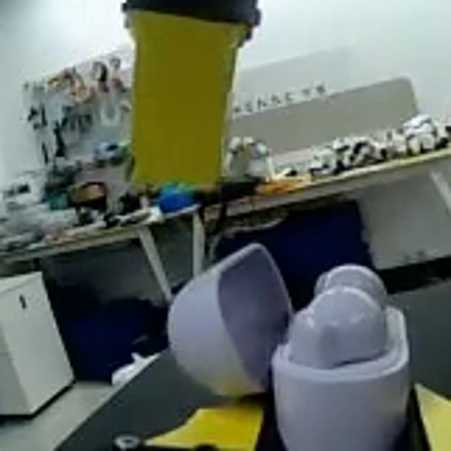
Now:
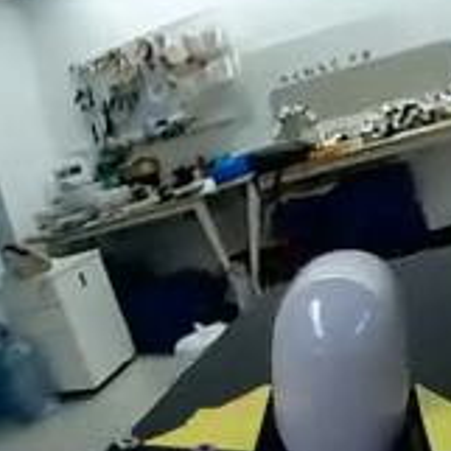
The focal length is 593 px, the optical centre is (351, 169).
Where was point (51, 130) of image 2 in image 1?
[2, 147]
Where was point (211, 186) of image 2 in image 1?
[157, 214]
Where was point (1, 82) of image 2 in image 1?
out of view
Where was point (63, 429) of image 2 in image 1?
out of view
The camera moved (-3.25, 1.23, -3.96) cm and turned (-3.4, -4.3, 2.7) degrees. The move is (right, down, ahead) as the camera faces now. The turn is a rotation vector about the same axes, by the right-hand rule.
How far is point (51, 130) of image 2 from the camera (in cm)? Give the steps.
Match in image 1: (2, 147)
Lens distortion: too large to triangulate
Depth by eye ≈ 366.2 cm
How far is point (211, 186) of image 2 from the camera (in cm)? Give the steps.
Match in image 1: (157, 214)
Lens distortion: too large to triangulate
Depth by eye ≈ 285.4 cm
